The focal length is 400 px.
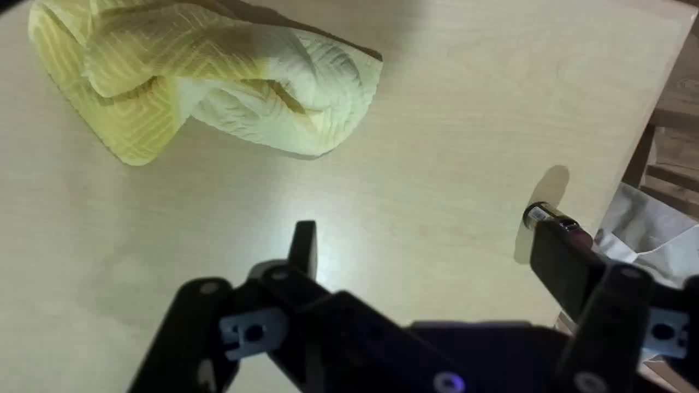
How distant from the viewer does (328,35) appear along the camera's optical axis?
46.7 centimetres

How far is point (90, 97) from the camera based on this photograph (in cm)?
42.3

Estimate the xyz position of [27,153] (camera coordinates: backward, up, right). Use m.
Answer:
(-0.470, 0.053, -0.380)

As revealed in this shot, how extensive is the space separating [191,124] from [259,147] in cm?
8.3

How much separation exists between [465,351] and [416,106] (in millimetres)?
452

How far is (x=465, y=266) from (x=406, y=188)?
164 millimetres

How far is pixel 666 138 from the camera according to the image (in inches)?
31.94

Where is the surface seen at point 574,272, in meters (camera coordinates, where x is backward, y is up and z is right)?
(-0.131, -0.024, 0.073)

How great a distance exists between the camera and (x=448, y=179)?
1.813 ft

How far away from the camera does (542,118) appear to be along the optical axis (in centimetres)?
53.8

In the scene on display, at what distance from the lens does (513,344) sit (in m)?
0.091

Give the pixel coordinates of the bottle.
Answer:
[546,213]

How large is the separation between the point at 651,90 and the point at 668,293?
560 millimetres

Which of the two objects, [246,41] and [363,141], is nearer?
[246,41]

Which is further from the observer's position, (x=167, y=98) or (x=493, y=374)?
(x=167, y=98)

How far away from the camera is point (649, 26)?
20.19 inches

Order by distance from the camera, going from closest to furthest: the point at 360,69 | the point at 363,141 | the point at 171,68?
the point at 171,68
the point at 360,69
the point at 363,141

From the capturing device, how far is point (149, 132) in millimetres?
442
